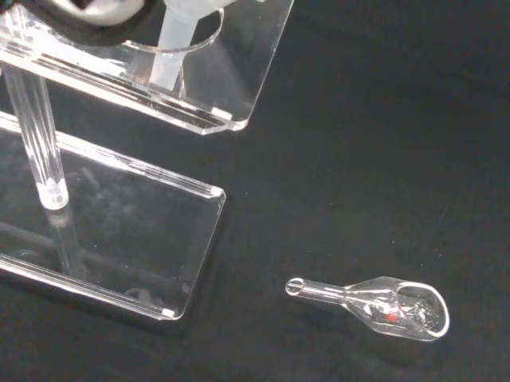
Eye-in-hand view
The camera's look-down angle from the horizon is 57°.
